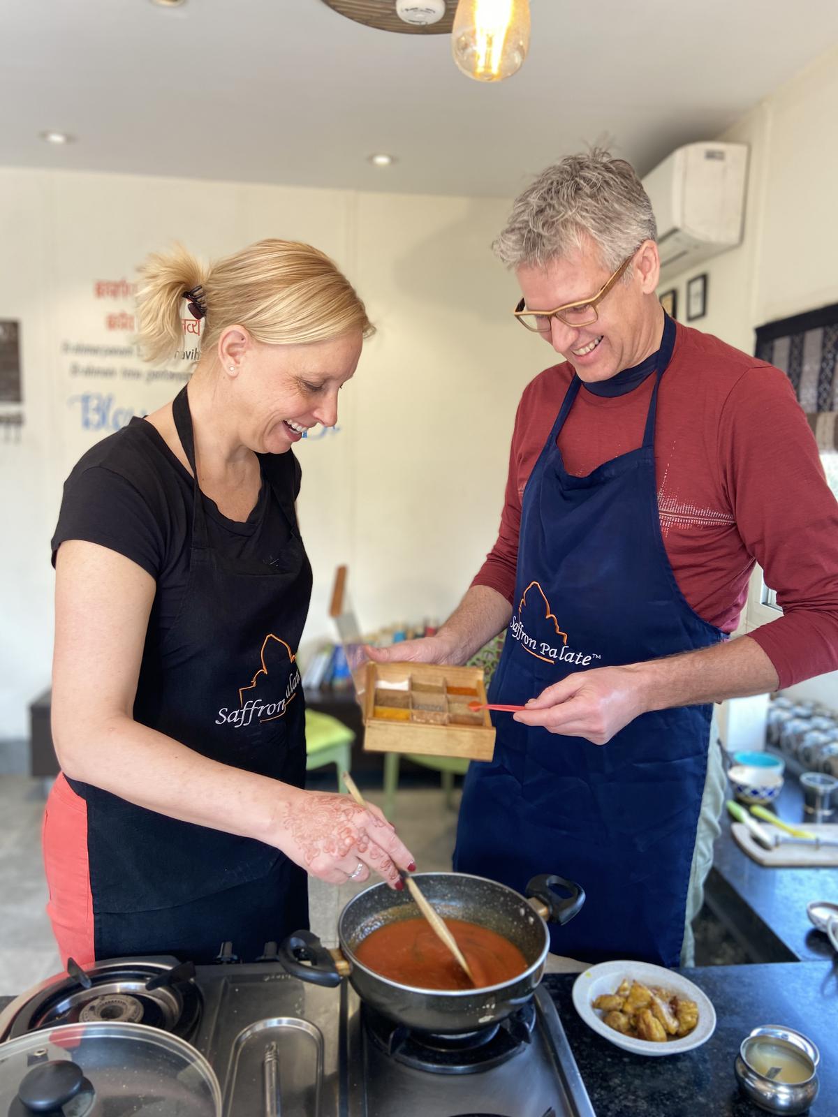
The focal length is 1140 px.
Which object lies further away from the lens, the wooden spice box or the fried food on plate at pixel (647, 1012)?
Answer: The wooden spice box, I'd say.
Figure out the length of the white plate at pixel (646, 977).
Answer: About 0.6 ft.
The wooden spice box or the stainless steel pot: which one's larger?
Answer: The stainless steel pot is bigger.
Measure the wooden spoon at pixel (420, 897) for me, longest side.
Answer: Maybe 0.9 ft.
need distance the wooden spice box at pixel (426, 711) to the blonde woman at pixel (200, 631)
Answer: My estimate is 1.1 ft.
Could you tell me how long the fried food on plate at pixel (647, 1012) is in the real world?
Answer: 0.4 ft end to end.
